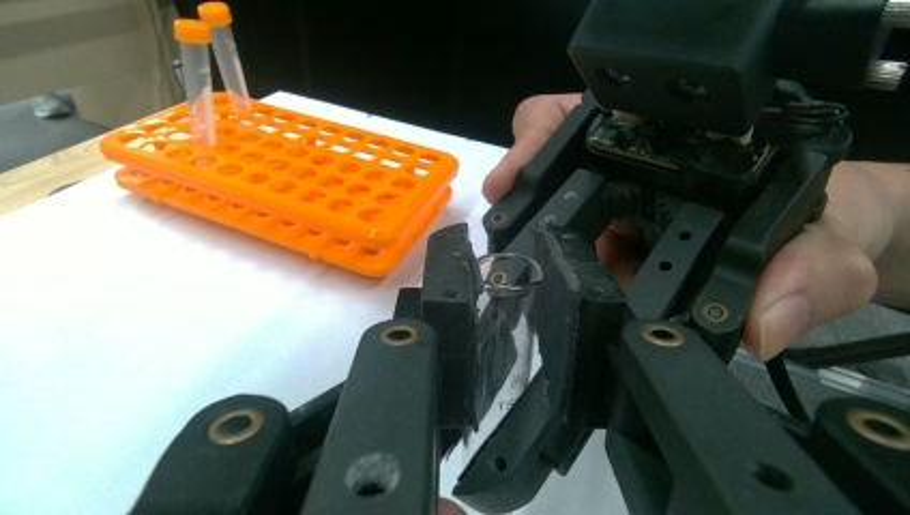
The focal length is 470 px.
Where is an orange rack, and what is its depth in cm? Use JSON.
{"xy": [323, 187], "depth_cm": 31.3}
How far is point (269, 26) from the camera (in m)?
1.23
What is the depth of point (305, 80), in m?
1.28
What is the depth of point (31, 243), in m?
0.31
